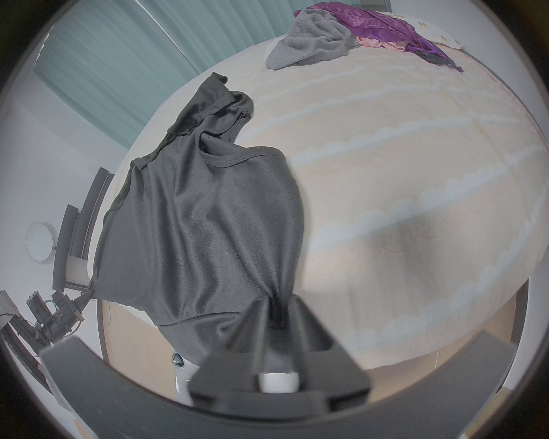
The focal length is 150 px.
[request] What's the camera's distance to the surface at (246,234), in cm? Roughly is fine. Tell me briefly.
[reply] Roughly 15 centimeters from the viewpoint.
[request] Tell me the distance between the camera and the surface at (408,183). Answer in cm. Roughly is fine. Tell me briefly.
[reply] Depth: 9 centimeters.
[request] Work out how far the surface at (266,161) is from the camera's viewpoint. Answer in cm. Roughly is fine. Answer in a sentence.
[reply] The camera is 16 centimeters from the surface at (266,161).
[request] Give me the range from the camera to the surface at (311,248). Answer in cm. Roughly is fine. Answer in a sentence.
[reply] The surface at (311,248) sits about 10 centimeters away.
[request] Say which is nearer to the lens: the surface at (345,296) or the surface at (224,296). Tell me briefly.
[reply] The surface at (345,296), it seems.
[request] How far into the scene is the surface at (331,318), counting from the camera, in cm? Roughly is fine. Answer in a sentence.
[reply] I'd estimate 8 centimeters.
